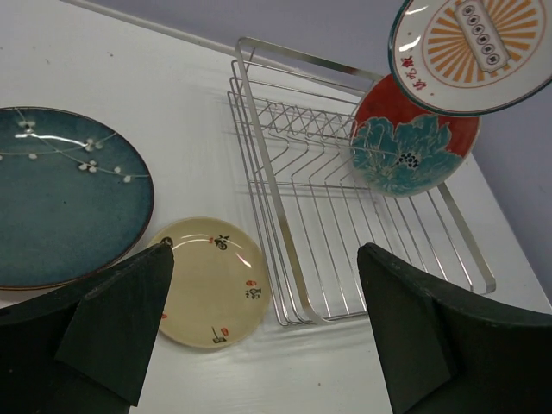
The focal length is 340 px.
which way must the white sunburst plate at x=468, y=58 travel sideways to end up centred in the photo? Left.
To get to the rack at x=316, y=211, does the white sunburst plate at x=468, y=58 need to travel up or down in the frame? Down.
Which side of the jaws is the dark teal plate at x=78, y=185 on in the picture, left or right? Left.
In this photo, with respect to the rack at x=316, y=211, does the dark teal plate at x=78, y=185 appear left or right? Left.
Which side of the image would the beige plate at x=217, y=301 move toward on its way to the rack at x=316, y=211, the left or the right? Right.
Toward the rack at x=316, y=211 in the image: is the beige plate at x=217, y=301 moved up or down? Up.
